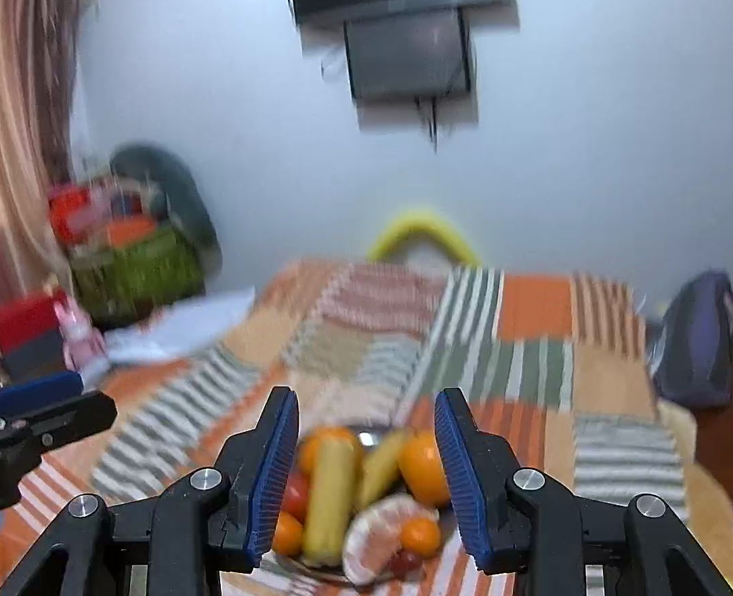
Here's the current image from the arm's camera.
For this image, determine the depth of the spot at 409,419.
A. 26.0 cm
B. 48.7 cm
B
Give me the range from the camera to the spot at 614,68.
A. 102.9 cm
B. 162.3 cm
A
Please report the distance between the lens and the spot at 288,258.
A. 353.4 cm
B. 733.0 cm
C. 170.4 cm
C
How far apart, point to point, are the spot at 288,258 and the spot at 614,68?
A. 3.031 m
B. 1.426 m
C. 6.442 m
B
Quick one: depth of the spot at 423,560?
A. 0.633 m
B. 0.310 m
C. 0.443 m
B
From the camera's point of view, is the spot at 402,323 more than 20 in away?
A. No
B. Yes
B
